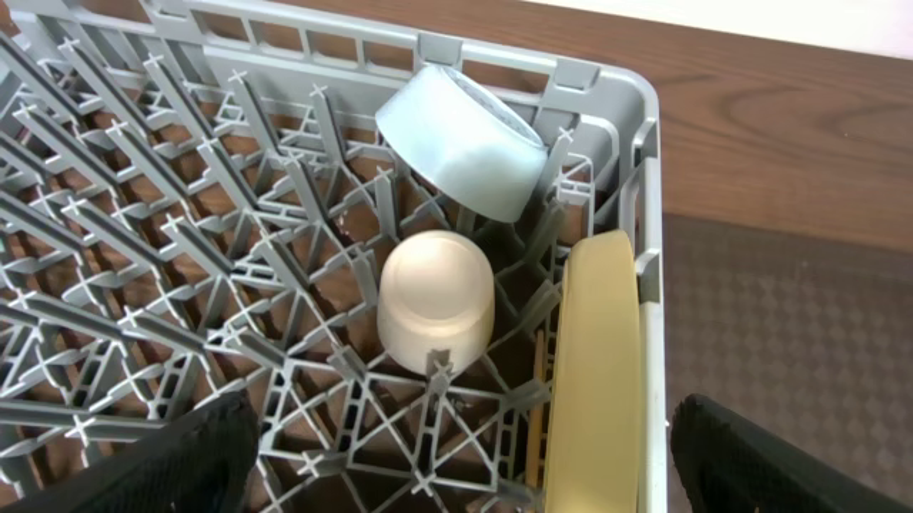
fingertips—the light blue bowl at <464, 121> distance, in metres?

0.192 metres

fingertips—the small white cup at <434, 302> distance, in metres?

0.134 metres

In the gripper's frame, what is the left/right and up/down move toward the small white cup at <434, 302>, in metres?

left: 0.012 metres, down: 0.048 metres

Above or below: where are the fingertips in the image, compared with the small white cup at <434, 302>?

below

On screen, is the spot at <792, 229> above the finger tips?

yes

